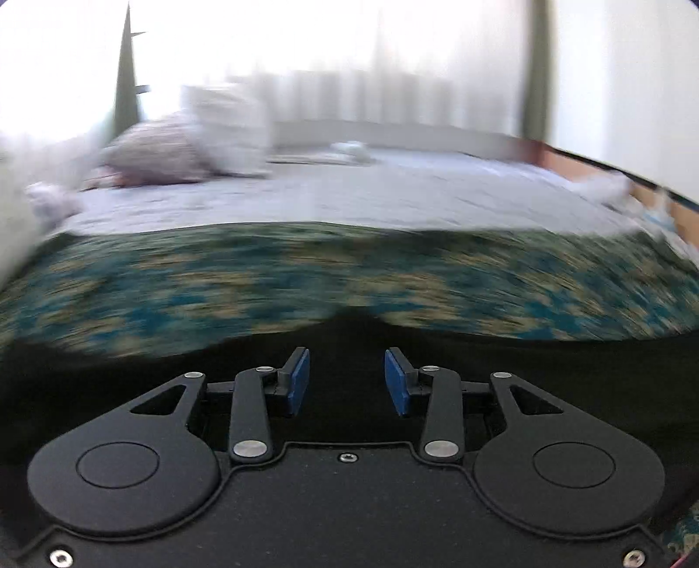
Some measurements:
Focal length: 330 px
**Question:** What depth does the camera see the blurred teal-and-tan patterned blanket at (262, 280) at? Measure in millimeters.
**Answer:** roughly 384 millimetres

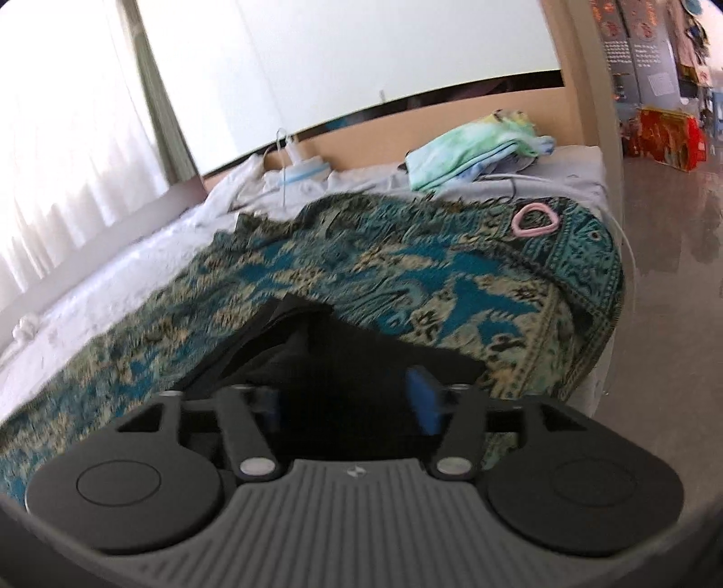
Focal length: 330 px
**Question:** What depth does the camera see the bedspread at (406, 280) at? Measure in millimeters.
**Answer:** roughly 264 millimetres

